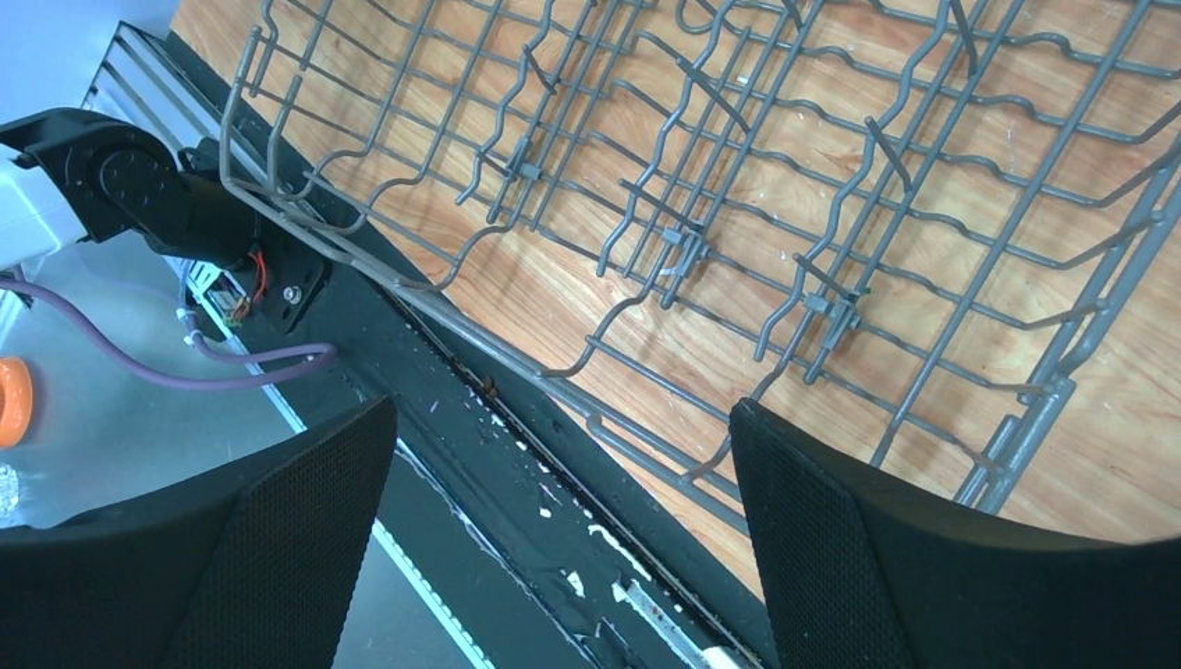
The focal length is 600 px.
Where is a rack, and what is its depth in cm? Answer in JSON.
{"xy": [662, 237], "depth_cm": 34.2}
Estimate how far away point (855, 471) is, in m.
0.097
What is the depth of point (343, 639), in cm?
41.8
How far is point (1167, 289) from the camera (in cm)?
24.6
